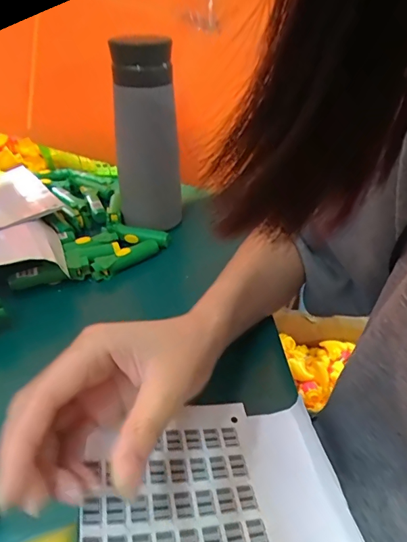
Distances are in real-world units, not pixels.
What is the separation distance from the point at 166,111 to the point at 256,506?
0.380 metres

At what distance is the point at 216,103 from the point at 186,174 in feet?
0.308

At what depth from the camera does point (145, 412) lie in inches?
7.79

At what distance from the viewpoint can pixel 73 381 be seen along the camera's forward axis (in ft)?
0.666

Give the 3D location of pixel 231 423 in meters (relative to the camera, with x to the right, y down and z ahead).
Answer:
(0.020, 0.106, 0.294)

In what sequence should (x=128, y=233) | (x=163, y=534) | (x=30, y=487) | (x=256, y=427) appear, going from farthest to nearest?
(x=128, y=233), (x=256, y=427), (x=163, y=534), (x=30, y=487)

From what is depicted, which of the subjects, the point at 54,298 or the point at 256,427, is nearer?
the point at 256,427

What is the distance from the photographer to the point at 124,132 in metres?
0.452

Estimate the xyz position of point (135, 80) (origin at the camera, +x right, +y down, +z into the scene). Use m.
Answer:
(-0.068, -0.191, 0.424)

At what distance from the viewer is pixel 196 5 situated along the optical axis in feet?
1.642

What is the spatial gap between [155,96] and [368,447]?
0.373 metres

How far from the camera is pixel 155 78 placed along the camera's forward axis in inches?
16.65

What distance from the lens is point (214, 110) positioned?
0.527 meters

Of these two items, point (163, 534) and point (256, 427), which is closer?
point (163, 534)

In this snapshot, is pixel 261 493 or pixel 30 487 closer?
pixel 30 487

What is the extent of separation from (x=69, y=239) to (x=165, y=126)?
0.546 feet

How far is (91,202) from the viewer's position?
545 mm

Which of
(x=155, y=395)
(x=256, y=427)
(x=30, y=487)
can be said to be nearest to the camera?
(x=30, y=487)

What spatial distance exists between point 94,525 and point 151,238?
1.009ft

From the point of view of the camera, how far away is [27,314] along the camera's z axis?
0.405 m

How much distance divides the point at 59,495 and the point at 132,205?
14.59 inches

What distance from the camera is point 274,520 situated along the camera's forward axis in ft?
0.805

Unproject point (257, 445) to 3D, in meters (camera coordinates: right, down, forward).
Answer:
(0.037, 0.118, 0.285)
